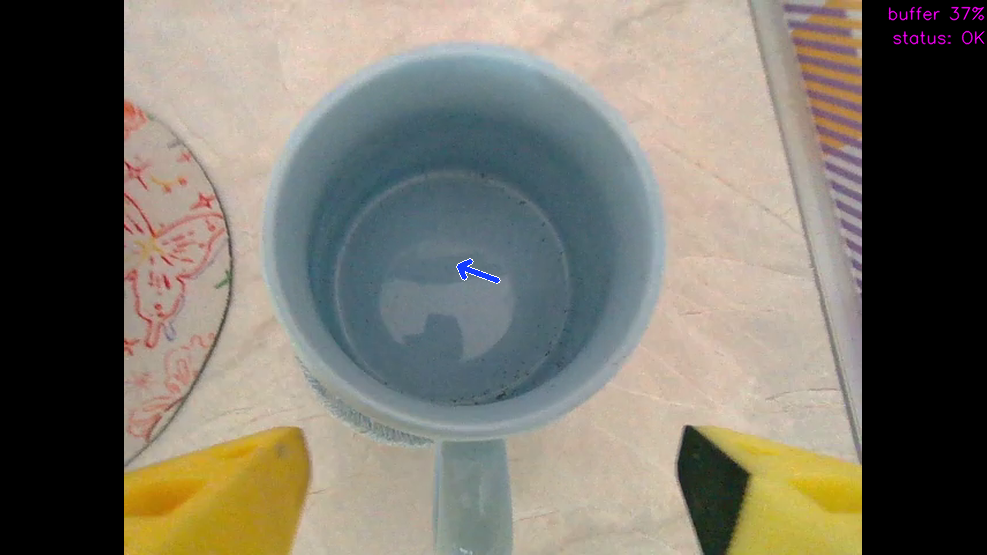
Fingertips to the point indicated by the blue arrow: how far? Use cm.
10.4 centimeters away.
